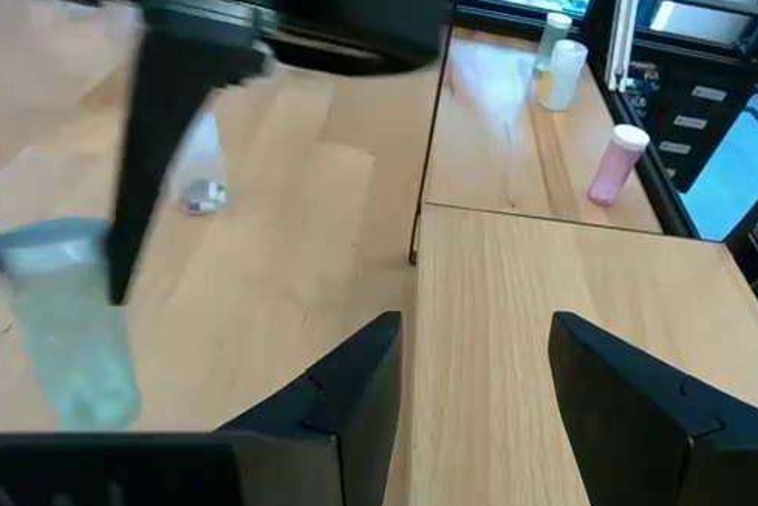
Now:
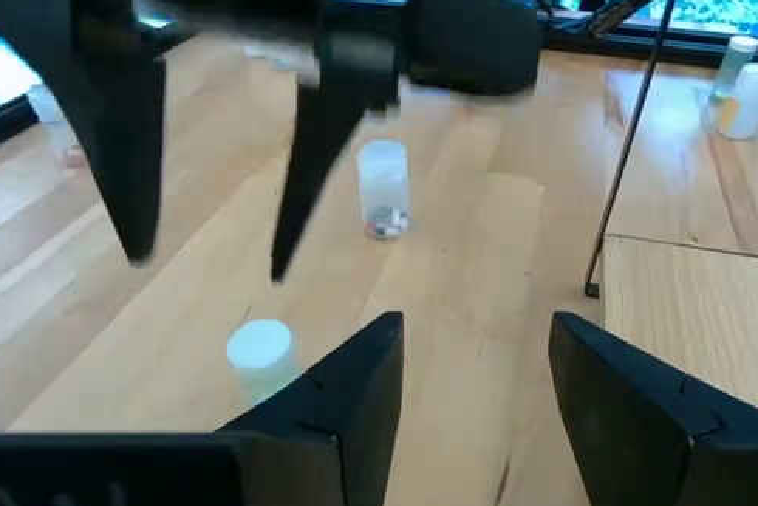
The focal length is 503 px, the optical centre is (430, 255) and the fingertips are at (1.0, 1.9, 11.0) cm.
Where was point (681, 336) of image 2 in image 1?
[487, 299]
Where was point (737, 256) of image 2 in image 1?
[541, 220]
